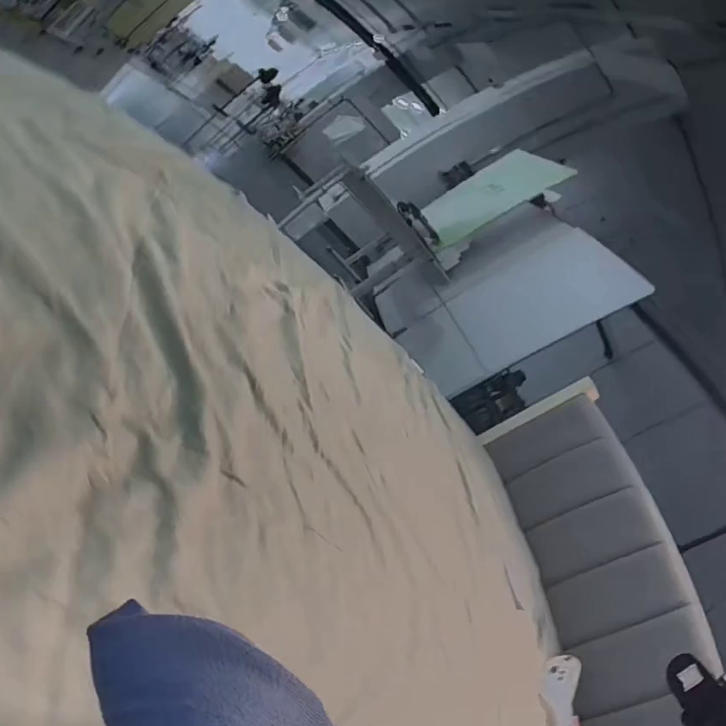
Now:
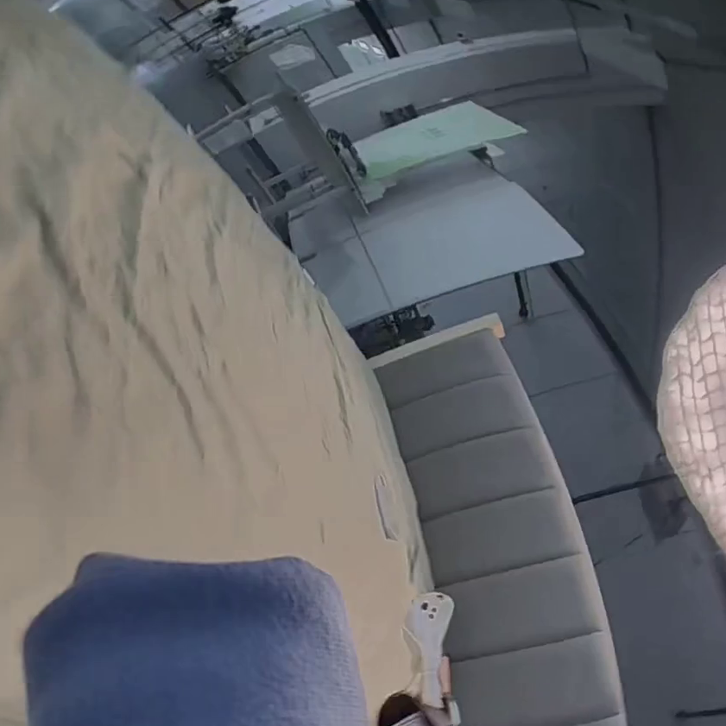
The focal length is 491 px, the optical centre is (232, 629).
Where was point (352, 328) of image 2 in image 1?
[455, 401]
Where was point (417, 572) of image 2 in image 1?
[545, 638]
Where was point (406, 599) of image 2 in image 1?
[537, 665]
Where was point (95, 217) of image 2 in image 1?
[274, 360]
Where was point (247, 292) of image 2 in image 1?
[382, 401]
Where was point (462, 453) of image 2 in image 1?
[574, 520]
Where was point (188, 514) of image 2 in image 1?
[384, 613]
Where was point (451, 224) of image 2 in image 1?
[526, 281]
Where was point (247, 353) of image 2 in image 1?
[395, 462]
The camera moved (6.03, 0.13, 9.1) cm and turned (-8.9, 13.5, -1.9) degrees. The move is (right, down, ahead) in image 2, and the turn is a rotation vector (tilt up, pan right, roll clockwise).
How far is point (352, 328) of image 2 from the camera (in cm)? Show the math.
In image 1: (455, 401)
Lens distortion: too large to triangulate
Depth ≈ 244.3 cm
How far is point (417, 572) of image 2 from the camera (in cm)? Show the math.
In image 1: (545, 638)
Lens distortion: too large to triangulate
Depth ≈ 90.5 cm
